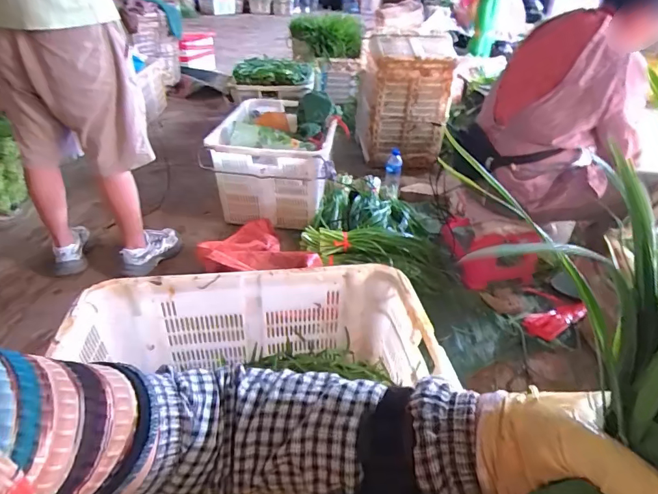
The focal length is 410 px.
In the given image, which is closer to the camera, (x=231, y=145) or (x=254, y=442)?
(x=254, y=442)

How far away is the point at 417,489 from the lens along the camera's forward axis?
0.858 feet

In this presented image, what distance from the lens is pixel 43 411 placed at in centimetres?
21.6

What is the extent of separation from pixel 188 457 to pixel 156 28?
9.176 ft

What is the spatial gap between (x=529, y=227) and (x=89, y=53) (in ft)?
4.244

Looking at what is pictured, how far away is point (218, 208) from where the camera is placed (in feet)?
5.765

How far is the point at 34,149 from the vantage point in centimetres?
115.6

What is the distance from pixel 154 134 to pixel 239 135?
3.385ft

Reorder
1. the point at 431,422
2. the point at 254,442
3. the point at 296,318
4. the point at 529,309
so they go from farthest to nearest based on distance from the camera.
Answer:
the point at 529,309 > the point at 296,318 > the point at 254,442 > the point at 431,422

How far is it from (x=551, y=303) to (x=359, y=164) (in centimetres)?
121.0

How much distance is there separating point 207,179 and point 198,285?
1.111 metres

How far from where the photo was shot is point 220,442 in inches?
11.98

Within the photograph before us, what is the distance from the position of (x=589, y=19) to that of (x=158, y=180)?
1.783m

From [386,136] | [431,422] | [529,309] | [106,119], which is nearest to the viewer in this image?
[431,422]

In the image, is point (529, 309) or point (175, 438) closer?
point (175, 438)

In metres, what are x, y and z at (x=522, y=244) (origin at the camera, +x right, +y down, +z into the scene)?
(0.649, -0.008, 1.387)

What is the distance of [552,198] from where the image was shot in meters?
1.213

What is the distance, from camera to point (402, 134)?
6.848 feet

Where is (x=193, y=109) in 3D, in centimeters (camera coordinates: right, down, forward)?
(-84.5, -85.7, 257.5)

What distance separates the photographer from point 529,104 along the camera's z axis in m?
1.216

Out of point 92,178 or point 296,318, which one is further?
point 92,178

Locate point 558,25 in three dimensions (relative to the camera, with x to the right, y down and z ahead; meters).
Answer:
(0.662, -0.640, 1.195)

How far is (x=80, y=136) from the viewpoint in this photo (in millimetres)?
1106
